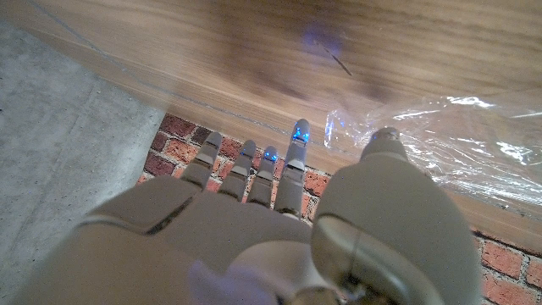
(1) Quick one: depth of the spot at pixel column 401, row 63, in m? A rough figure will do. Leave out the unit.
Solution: 0.11
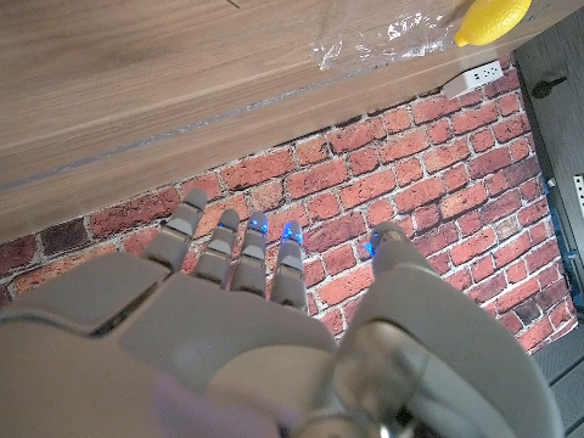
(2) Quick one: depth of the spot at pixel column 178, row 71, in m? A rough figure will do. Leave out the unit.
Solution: 0.26
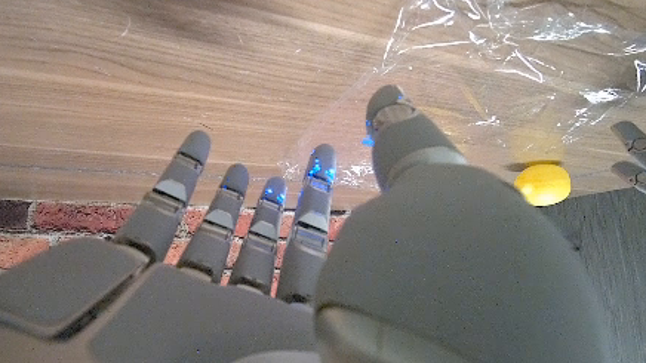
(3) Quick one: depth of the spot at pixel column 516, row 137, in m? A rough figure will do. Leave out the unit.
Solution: 0.43
